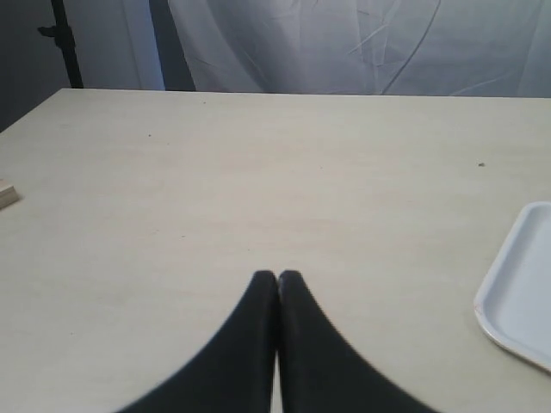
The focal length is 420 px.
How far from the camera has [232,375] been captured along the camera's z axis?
0.222 feet

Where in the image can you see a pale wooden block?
(7, 194)

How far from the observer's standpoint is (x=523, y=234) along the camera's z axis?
0.369 metres

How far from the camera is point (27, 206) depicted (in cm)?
42.9

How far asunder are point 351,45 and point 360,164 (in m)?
0.361

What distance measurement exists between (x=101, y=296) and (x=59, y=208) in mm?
138

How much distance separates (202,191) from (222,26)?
1.593 feet

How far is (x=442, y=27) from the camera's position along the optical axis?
0.724 m

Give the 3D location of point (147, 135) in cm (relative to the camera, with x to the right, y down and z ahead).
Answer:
(-16.4, -6.7, 55.1)

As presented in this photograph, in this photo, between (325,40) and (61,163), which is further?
(325,40)

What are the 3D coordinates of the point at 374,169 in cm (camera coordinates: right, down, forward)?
(11.2, -2.0, 47.5)

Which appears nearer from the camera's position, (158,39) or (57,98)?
(57,98)

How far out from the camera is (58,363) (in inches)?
11.24

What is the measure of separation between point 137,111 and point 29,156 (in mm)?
158

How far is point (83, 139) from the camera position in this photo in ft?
1.786

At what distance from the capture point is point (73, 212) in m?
0.418

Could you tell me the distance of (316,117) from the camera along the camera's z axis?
0.589 m

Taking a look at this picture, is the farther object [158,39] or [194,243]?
[158,39]
